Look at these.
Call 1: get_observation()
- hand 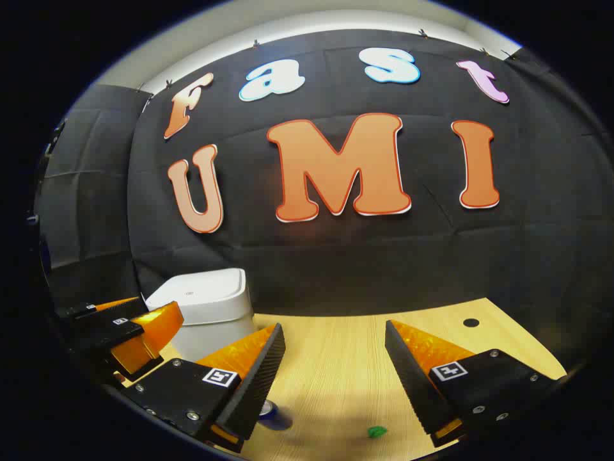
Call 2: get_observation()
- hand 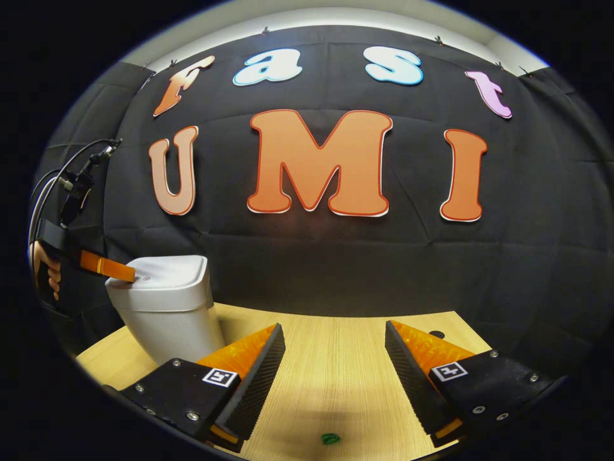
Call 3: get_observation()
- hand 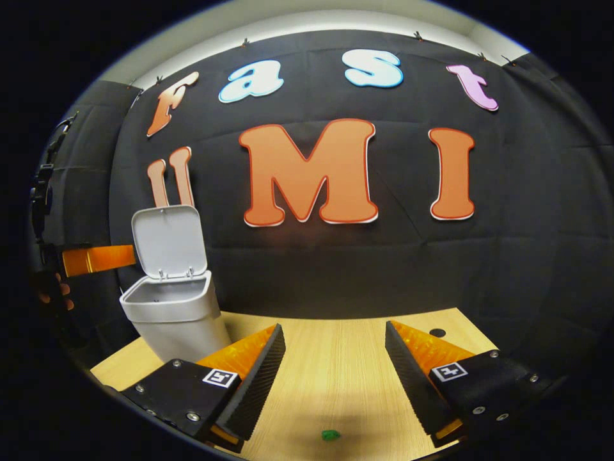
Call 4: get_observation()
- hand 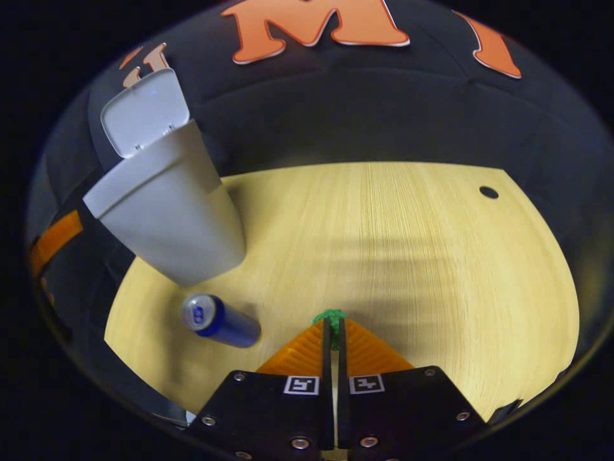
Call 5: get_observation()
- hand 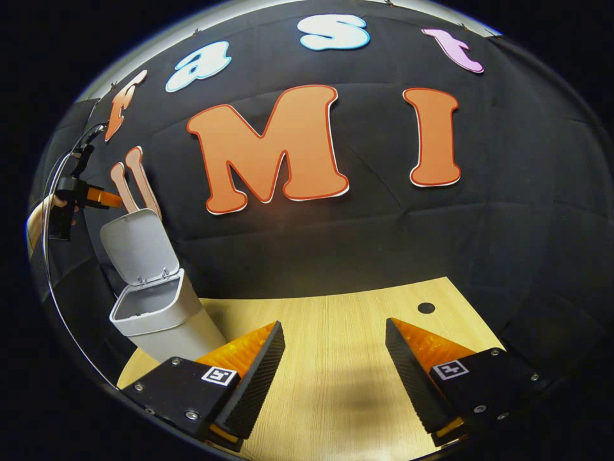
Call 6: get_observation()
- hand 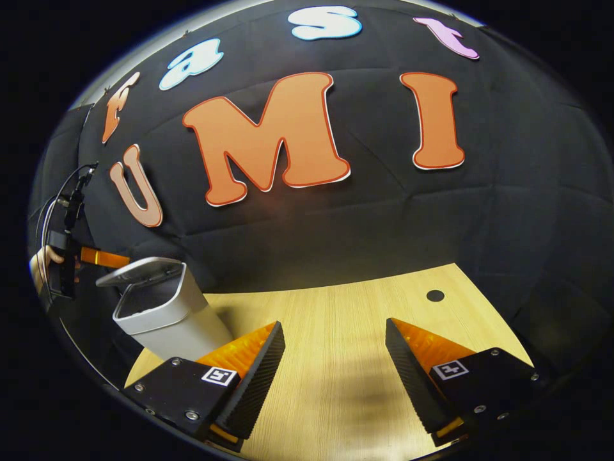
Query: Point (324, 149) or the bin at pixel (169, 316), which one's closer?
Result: bin at pixel (169, 316)
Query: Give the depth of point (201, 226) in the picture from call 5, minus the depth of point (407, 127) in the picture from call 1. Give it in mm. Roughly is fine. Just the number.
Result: 113
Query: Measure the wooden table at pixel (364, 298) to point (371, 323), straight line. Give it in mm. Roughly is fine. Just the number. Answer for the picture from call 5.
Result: 118
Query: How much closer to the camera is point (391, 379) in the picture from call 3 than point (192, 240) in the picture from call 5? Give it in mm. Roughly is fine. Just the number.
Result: 259
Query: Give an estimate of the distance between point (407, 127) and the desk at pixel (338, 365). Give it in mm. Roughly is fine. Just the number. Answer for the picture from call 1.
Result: 738
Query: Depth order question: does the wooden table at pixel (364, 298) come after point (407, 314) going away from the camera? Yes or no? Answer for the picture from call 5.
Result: yes
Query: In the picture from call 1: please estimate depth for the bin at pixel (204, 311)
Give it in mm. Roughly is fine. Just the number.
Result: 322
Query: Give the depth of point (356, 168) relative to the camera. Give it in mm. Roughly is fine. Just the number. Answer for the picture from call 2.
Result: 494
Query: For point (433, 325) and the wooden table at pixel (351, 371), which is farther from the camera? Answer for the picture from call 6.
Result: point (433, 325)
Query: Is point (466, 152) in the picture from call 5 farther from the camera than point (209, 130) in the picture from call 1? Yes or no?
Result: no
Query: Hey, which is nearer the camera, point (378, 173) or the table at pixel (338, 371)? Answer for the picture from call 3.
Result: table at pixel (338, 371)
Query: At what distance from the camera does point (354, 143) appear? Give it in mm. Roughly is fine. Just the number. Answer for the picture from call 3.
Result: 505
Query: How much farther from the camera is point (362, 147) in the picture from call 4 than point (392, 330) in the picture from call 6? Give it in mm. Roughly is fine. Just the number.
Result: 400
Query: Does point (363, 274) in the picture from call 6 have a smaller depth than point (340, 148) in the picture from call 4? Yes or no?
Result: no
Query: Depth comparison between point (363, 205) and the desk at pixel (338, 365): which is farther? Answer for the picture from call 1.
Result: point (363, 205)
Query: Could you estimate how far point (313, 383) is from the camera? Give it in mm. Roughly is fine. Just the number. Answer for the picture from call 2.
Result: 339
